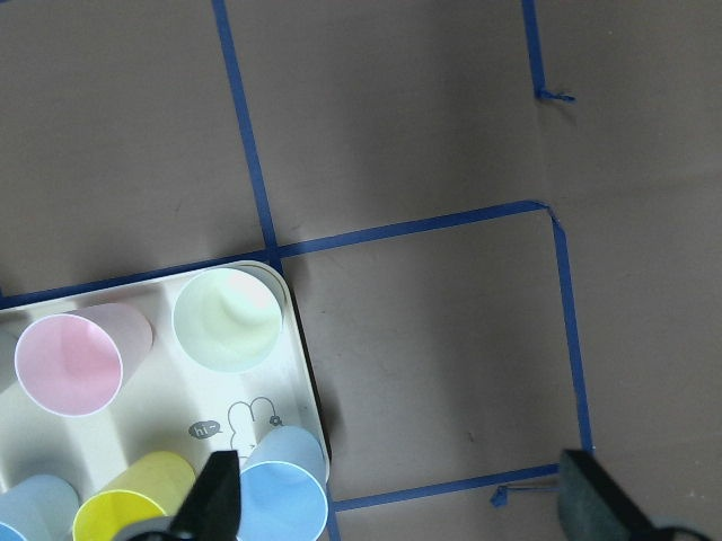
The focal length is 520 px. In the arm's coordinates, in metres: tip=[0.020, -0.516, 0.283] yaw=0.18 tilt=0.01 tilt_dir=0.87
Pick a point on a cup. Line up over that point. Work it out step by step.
Cup: pixel (76, 357)
Going straight down, the gripper lands at: (378, 304)
Gap right in the picture ≈ -0.241 m
Gap up in the picture ≈ -0.031 m
Picture right, in the arm's axes = (cos(yaw), sin(yaw)) = (cos(0.18), sin(0.18)) = (0.984, 0.179)
Picture up, in the arm's axes = (-sin(yaw), cos(yaw)) = (-0.179, 0.984)
Move = gap right × picture right + gap up × picture up = -0.241 × (0.984, 0.179) + (-0.031) × (-0.179, 0.984) = (-0.232, -0.074) m
Goal = tip + move = (0.020, -0.516) + (-0.232, -0.074) = (-0.212, -0.590) m
Length of the move = √((-0.232)² + (-0.074)²) = 0.244 m
Already lined up (within 0.02 m)? 0.244 ≥ 0.02, so no
